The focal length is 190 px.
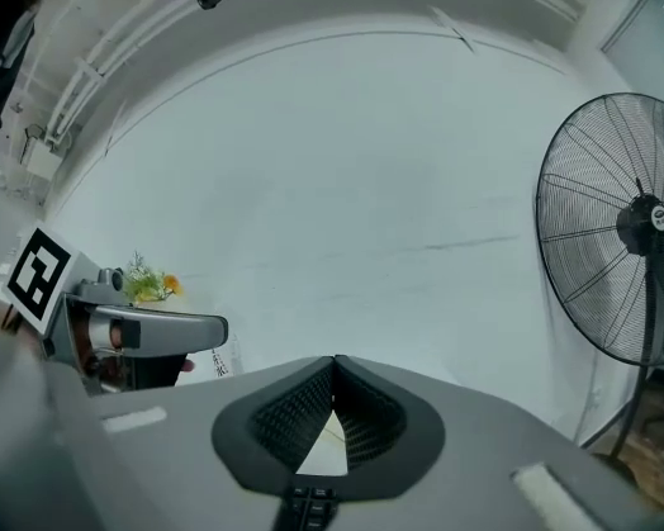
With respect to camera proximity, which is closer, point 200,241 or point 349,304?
point 349,304

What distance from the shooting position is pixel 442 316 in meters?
0.43

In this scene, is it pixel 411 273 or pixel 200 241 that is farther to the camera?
pixel 200 241

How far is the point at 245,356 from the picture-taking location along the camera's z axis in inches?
19.45

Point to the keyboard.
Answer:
(312, 505)

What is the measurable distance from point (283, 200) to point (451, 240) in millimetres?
469

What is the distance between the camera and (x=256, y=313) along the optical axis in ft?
1.65

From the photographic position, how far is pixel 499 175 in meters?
0.43

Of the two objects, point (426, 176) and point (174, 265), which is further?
point (174, 265)

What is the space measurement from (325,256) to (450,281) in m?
0.33

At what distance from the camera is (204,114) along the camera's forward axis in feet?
2.06

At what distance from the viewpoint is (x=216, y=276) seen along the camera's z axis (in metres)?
0.53

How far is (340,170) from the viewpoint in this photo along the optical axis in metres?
0.51

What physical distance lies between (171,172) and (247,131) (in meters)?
0.38

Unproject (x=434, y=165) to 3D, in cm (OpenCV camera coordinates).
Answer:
(28.8, -28.5, 46.8)

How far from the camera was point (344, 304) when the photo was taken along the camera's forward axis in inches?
18.52

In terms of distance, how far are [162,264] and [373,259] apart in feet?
2.40

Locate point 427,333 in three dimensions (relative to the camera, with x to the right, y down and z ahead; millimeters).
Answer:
(238, 171, 431)
